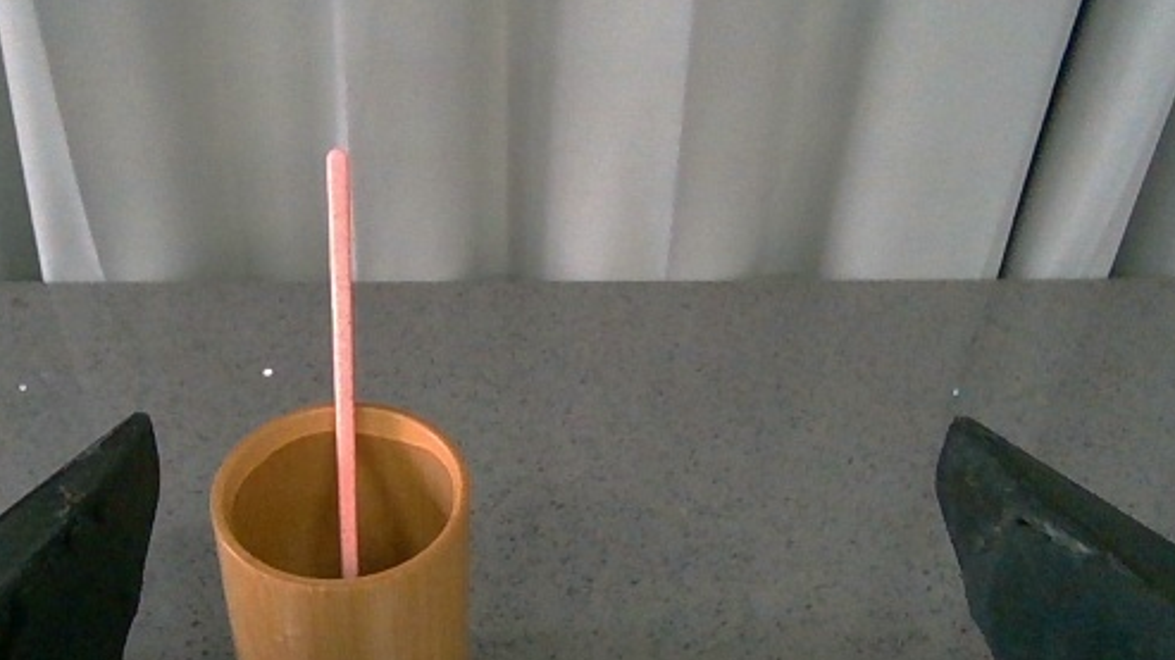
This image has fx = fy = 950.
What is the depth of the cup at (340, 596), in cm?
29.7
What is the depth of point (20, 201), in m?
0.649
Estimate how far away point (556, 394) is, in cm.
53.6
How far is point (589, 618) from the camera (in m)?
0.406
